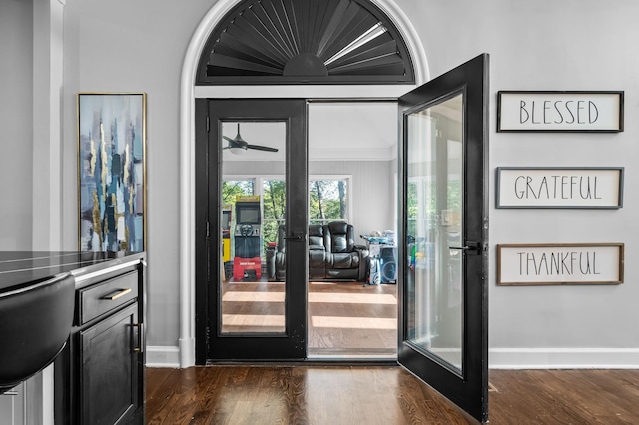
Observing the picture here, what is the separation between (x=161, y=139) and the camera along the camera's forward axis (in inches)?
115

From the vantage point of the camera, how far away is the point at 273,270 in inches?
119

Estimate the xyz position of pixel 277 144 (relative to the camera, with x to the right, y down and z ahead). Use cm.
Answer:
(-31, -50, 301)

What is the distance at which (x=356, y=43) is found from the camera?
9.79 feet

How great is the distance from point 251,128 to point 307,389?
1.82 metres

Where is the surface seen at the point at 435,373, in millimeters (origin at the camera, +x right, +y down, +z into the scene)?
(699, 968, 2455)

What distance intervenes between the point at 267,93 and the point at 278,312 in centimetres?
160

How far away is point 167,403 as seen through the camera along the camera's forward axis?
2.35 meters

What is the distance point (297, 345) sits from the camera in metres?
2.96

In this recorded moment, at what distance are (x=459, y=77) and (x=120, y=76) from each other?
7.60ft

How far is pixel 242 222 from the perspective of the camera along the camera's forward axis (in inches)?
119

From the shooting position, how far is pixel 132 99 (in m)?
2.91

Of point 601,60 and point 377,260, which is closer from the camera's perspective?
point 601,60

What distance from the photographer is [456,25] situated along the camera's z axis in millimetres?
2930

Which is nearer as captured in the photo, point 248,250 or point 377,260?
point 248,250

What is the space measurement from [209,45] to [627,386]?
11.9ft

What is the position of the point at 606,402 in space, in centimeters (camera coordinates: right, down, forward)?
(167, 111, 238)

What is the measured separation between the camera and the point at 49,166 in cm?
279

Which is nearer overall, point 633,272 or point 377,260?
point 633,272

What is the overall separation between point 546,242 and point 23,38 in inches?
155

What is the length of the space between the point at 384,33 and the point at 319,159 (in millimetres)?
5371
